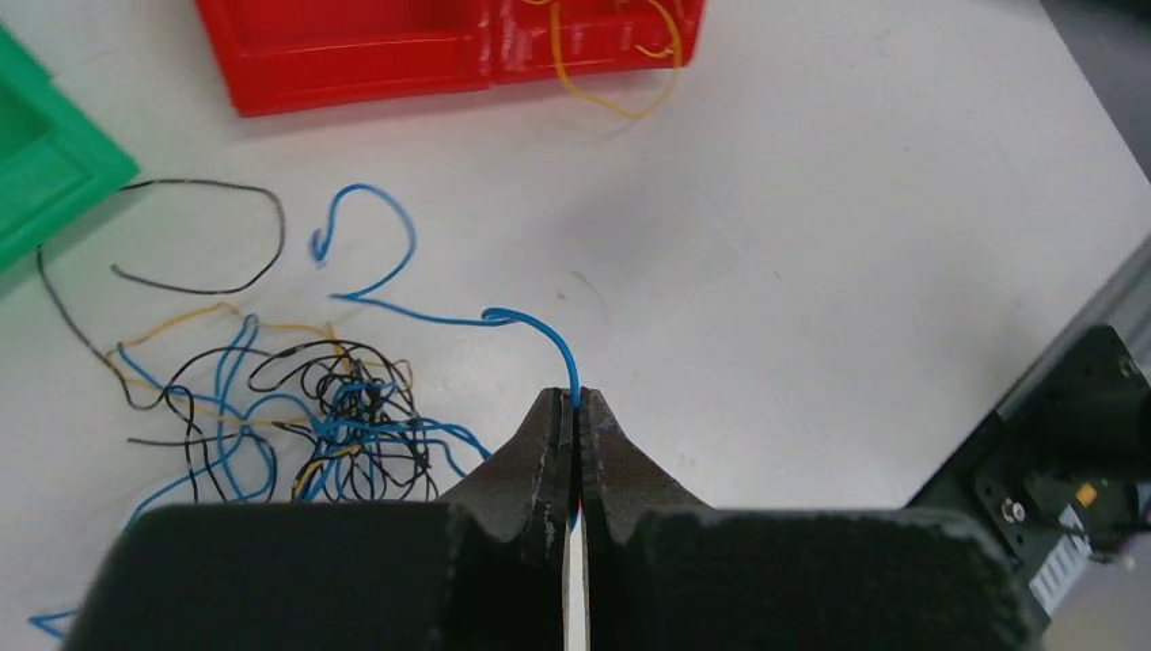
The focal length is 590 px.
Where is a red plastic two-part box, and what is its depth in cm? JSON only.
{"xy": [310, 53], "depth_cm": 25.6}
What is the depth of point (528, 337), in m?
0.314
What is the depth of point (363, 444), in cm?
28.0
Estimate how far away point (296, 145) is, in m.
0.292
